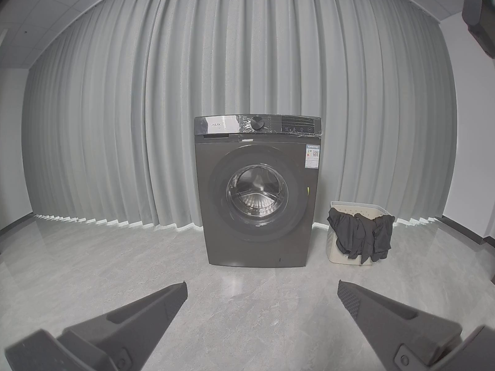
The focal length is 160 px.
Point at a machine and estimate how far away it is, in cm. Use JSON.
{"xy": [258, 163], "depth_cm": 71.6}
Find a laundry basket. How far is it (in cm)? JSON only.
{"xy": [371, 211], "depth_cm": 101.2}
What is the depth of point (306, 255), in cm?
90.5
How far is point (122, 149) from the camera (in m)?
1.160
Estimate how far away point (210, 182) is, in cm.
73.8
